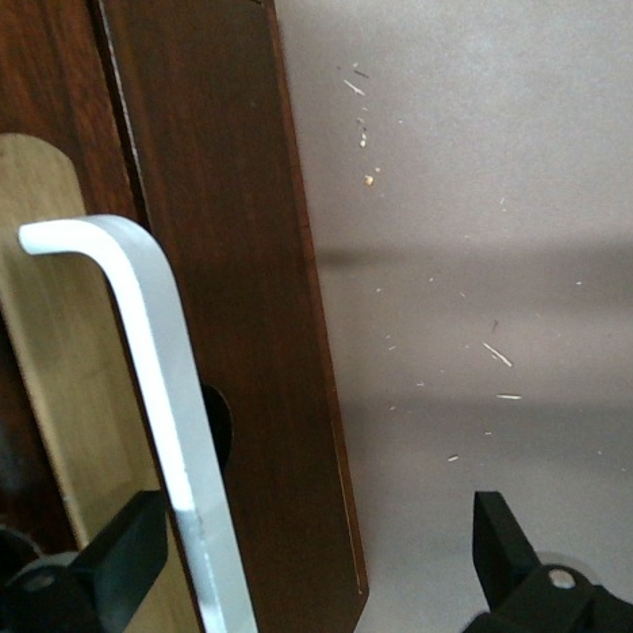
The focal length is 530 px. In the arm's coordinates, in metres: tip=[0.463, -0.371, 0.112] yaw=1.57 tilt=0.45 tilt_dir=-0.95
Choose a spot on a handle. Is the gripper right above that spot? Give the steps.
Handle: at (154, 378)
Going straight down, the gripper lands at: (417, 360)
Gap right in the image ≈ -0.023 m
Gap up in the image ≈ 0.060 m, ignoring height (the point only appears below the landing spot because of the viewpoint)
Image right, in the arm's axes = (cos(yaw), sin(yaw)) = (cos(1.57), sin(1.57)) = (0.001, 1.000)
Image up, in the arm's axes = (-sin(yaw), cos(yaw)) = (-1.000, 0.001)
Move = gap right × image right + gap up × image up = -0.023 × (0.001, 1.000) + 0.060 × (-1.000, 0.001) = (-0.060, -0.023) m
New position = tip + move = (0.463, -0.371) + (-0.060, -0.023) = (0.403, -0.394) m
Length of the move = √((-0.060)² + (-0.023)²) = 0.064 m
Lined up (within 0.02 m)? 0.064 ≥ 0.02, so no
